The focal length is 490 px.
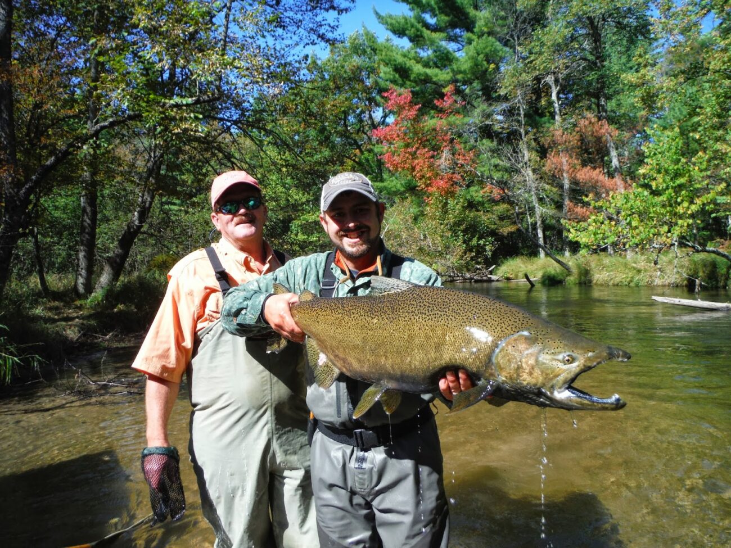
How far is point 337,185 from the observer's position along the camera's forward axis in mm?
2578

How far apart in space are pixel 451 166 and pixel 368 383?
26.5 metres

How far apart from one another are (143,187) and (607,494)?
41.3ft

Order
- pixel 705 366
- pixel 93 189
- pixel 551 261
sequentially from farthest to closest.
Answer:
pixel 551 261 > pixel 93 189 > pixel 705 366

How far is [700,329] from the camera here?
36.2 feet

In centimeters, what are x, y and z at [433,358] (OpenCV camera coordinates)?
(30, 37, 214)

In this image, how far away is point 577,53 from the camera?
2909 centimetres

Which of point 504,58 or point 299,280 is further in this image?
point 504,58

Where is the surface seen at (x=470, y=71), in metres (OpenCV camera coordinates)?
(6.22, -12.01, 28.92)

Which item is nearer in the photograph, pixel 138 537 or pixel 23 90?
pixel 138 537

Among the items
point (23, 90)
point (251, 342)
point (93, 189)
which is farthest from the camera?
point (93, 189)

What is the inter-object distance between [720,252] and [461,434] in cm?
1318

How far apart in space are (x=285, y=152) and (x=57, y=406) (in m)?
9.04

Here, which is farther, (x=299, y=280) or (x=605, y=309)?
(x=605, y=309)

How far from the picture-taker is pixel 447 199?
27828 mm

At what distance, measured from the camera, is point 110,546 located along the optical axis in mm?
3807

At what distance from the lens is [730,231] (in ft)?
64.0

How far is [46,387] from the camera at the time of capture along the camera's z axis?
8.24m

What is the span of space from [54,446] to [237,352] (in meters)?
4.67

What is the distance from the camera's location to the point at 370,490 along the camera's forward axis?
2334 millimetres

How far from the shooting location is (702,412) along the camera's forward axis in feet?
20.0

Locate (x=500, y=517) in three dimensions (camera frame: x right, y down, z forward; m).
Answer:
(1.14, 2.06, 4.12)

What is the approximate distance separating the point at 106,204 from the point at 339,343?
61.9 ft
